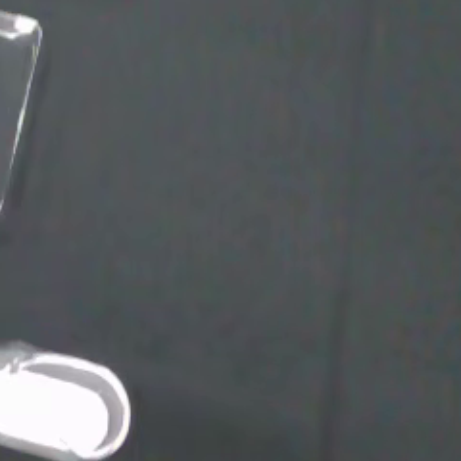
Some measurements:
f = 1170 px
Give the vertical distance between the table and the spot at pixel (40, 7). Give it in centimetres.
approx. 0.0 centimeters

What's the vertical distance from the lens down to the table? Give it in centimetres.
approx. 40.5 centimeters

